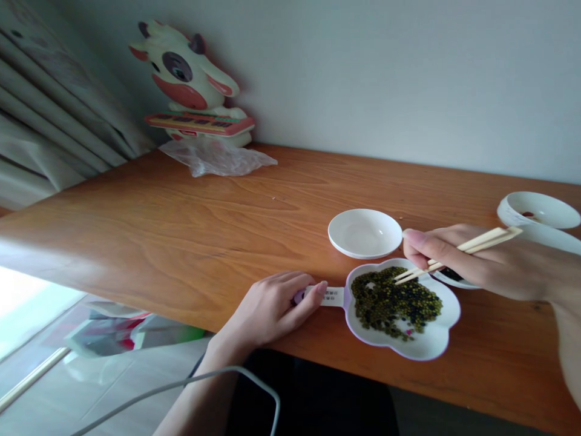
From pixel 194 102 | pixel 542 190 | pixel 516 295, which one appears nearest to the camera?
pixel 516 295

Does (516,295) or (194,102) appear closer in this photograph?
(516,295)

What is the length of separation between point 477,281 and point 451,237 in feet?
0.152

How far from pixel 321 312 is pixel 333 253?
11.4 cm

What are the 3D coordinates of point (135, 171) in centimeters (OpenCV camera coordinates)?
(-40.2, -16.4, 62.0)

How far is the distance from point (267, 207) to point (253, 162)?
0.196m

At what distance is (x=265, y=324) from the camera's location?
8.59 inches

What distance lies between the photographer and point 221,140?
55.7cm

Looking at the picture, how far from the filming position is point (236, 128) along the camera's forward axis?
531 mm

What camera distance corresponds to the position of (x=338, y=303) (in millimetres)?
226

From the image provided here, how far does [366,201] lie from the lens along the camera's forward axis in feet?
1.292

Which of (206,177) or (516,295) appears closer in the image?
(516,295)

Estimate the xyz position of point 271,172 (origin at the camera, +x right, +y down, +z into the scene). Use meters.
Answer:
(-0.046, -0.158, 0.525)

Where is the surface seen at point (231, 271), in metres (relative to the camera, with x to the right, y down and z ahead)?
(-0.090, 0.114, 0.332)

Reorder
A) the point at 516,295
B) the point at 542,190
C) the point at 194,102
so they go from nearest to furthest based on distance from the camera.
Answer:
the point at 516,295 → the point at 542,190 → the point at 194,102

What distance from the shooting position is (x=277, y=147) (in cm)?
63.5

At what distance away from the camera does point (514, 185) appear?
0.354 m

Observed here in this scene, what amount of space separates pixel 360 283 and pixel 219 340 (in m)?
0.190

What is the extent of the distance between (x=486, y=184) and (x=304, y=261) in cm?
50.6

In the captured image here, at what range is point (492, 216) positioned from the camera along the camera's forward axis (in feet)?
1.012

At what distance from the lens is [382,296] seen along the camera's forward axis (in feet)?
0.796

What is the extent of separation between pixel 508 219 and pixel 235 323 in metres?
0.485
